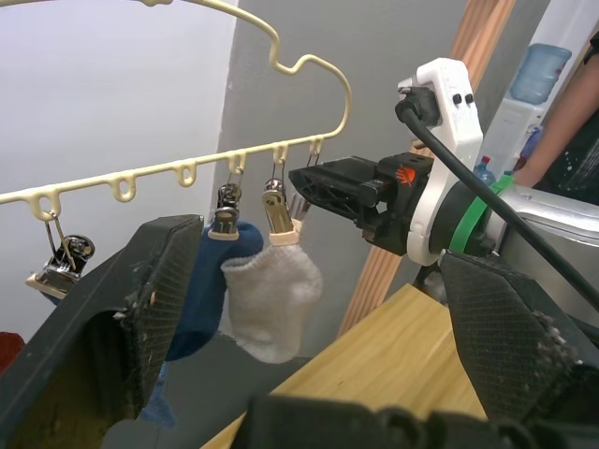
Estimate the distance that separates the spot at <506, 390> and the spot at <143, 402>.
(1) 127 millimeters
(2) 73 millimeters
2

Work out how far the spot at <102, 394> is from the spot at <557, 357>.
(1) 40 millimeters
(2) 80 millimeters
2

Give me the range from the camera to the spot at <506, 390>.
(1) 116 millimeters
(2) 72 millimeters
2

